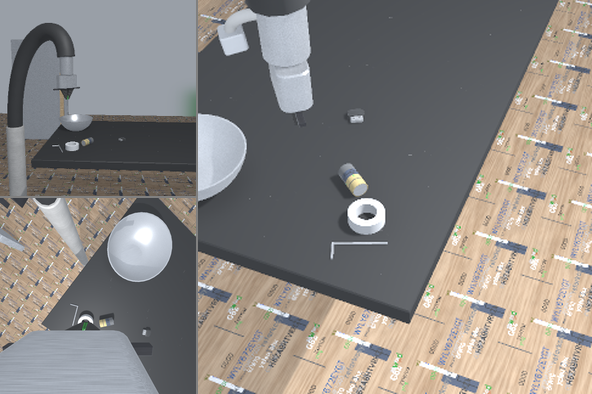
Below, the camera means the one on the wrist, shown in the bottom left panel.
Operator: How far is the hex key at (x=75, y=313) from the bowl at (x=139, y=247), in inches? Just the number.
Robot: 12.7
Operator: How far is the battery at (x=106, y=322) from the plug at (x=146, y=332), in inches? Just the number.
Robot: 6.5
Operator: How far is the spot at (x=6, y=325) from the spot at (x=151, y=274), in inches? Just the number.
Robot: 73.6
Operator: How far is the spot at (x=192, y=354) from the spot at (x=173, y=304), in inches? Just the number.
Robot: 9.2
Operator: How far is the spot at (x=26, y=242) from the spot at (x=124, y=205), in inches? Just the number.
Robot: 52.0
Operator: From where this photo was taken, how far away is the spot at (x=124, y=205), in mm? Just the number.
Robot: 1022
